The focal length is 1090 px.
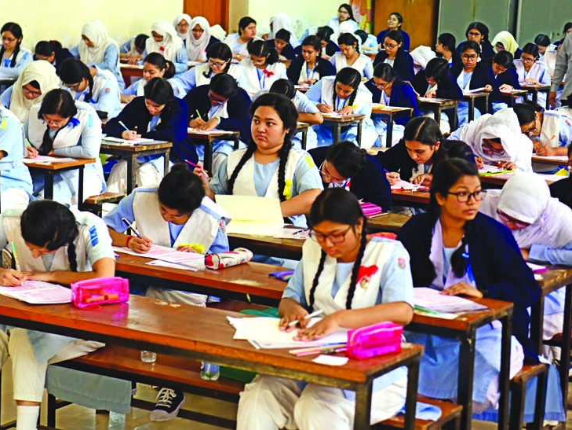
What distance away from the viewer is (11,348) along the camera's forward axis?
3.30 metres

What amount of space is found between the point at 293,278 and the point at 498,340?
703mm

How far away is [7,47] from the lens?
11427mm

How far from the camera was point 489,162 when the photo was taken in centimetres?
633

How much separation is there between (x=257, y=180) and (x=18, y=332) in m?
1.66

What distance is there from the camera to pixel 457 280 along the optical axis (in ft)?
11.5

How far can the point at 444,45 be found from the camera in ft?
43.5

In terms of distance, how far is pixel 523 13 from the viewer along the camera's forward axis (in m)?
19.4

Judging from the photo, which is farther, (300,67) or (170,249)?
(300,67)

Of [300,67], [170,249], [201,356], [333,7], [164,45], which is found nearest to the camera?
[201,356]

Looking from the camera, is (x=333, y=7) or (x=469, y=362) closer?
(x=469, y=362)

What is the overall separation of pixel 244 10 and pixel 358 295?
46.8ft

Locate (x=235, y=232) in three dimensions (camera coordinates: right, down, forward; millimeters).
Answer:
(-202, 70, 4370)

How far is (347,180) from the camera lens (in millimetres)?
5092

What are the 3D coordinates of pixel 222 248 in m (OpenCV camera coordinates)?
(-0.24, 0.12, 4.06)

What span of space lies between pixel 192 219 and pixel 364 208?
101cm

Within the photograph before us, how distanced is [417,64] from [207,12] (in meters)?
4.36

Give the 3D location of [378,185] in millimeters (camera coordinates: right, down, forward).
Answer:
(438, -141, 5136)

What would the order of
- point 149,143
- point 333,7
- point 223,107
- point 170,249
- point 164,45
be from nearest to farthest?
point 170,249 → point 149,143 → point 223,107 → point 164,45 → point 333,7

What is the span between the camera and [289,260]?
4.75 m

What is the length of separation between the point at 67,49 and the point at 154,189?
8904mm

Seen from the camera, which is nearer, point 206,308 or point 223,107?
point 206,308

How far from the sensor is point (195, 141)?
25.0 feet
